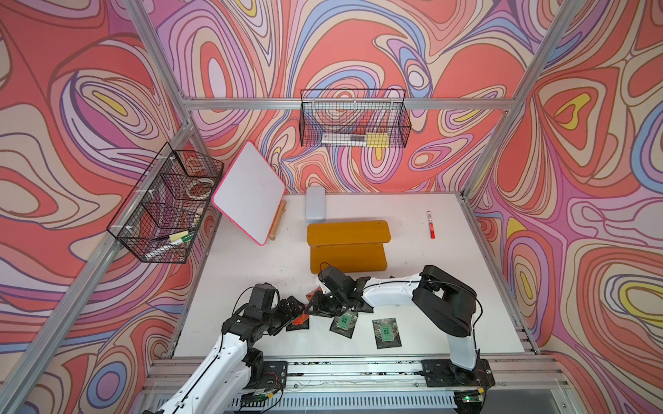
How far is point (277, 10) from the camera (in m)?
0.732
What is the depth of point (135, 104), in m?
0.714
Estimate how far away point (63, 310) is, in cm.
50.8
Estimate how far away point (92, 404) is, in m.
0.581
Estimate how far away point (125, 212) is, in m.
0.668
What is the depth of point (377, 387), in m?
0.737
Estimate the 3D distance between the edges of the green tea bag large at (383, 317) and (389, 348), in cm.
9.0
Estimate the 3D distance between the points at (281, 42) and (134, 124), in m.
0.494
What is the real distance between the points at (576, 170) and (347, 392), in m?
0.894
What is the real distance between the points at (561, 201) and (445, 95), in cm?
50.7
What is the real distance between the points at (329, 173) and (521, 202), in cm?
75.5
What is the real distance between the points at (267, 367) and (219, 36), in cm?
101.2
